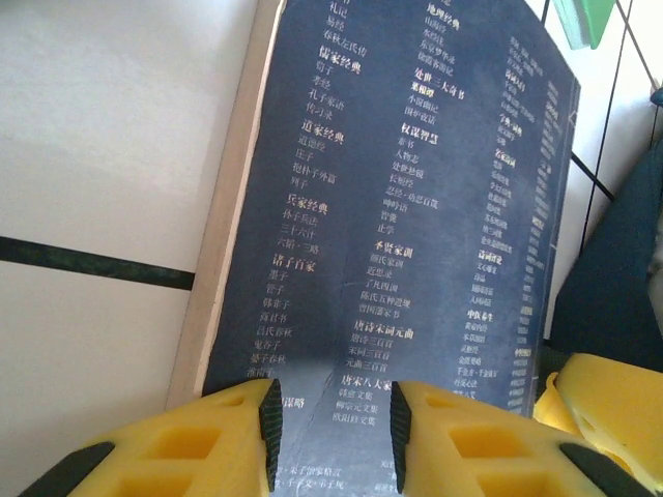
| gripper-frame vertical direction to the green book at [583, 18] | up |
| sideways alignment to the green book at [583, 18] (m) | right by 0.112 |
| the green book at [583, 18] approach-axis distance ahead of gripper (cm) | 14.1 |
